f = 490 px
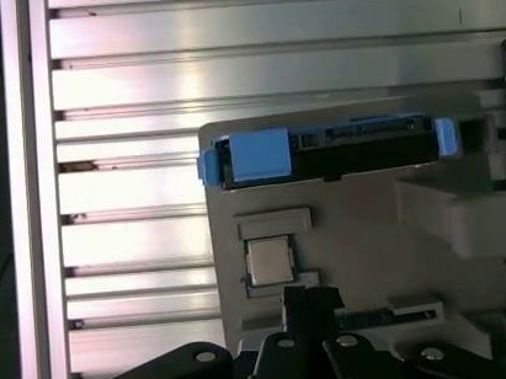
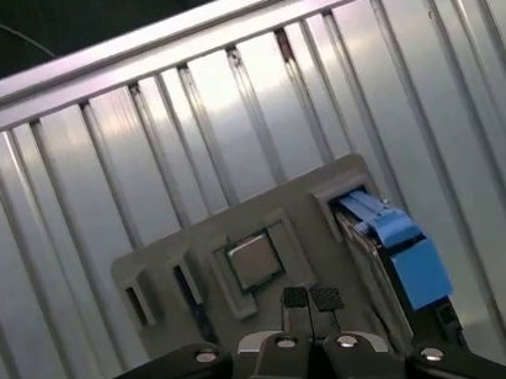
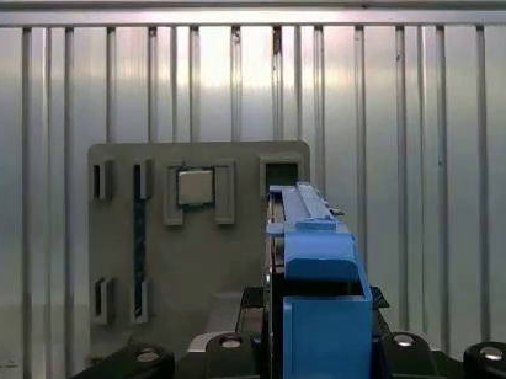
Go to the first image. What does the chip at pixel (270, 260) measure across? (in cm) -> 3.4 centimetres
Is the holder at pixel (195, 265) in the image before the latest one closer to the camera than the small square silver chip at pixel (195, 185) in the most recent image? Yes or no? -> yes
